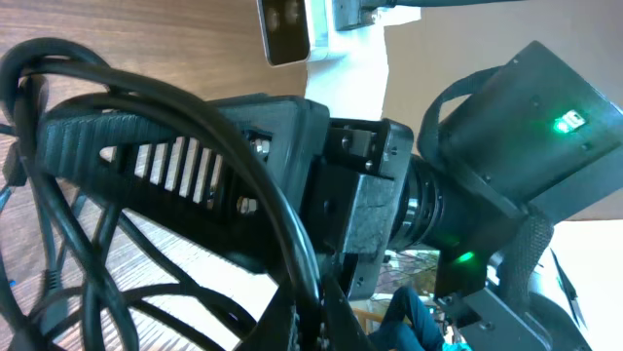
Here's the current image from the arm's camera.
Input: So how far is point x=61, y=23 from point x=502, y=285, in centimeters? Round it.
Output: around 45 cm
Input: closer to camera: point x=61, y=23 or point x=219, y=252?
Output: point x=219, y=252
Input: Point x=157, y=33 is how far from the camera, in centimeters? Round it.
Output: around 42 cm
Input: When you look at this photo, can you tell me which of the two, point x=542, y=179 or point x=427, y=266, is positioned farther away from the camera that took it?
Output: point x=427, y=266
Input: Tell me how far into the scene point x=502, y=285 sits, measured from the camera. In centimeters, please. Round it.
Output: around 16 cm
Input: What's the range from the camera to point x=240, y=218, in centimeters? Round it.
Output: around 11 cm
